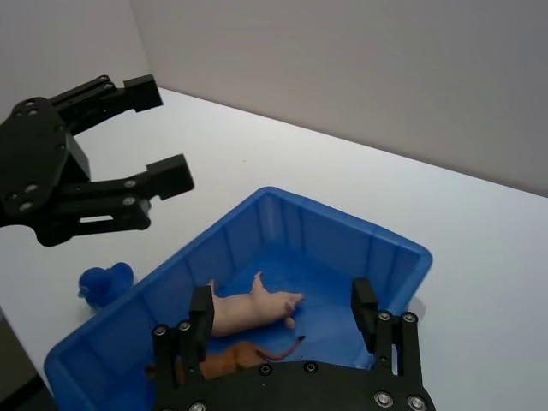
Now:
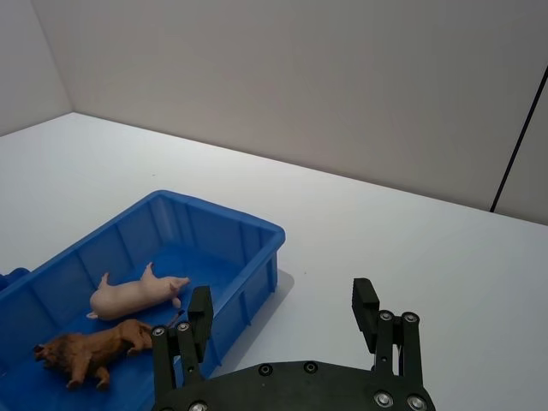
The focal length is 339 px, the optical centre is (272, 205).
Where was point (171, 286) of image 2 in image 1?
[286, 305]
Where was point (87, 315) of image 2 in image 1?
hidden
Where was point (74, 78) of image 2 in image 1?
[157, 50]
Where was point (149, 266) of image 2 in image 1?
[258, 276]
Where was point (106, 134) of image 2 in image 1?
[189, 111]
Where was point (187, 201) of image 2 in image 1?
[301, 203]
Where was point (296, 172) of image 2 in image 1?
[406, 166]
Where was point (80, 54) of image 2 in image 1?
[165, 24]
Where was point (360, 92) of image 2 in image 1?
[512, 73]
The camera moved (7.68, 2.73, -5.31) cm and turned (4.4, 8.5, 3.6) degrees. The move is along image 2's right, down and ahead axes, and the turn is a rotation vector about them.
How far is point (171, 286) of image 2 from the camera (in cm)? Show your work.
Same point in image 1: (286, 305)
Lens distortion: small
With the camera's turn undone = (286, 305) rotated by (-4.4, -8.5, -3.6) degrees = (243, 335)
Parallax in x = 243 - 171 = 72 px
Pixels from centre = 243 - 272 = -29 px
Depth = (focal length × move right - pixels from centre × move ahead) / parallax = (339 × 7.68 - (-29) × (-5.31)) / 72 = (2603.52 - 153.99) / 72 = 2449.53 / 72 = 34.0 cm
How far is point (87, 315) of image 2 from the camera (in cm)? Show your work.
Same point in image 1: hidden, so can't triangulate
Depth ≈ 33.2 cm
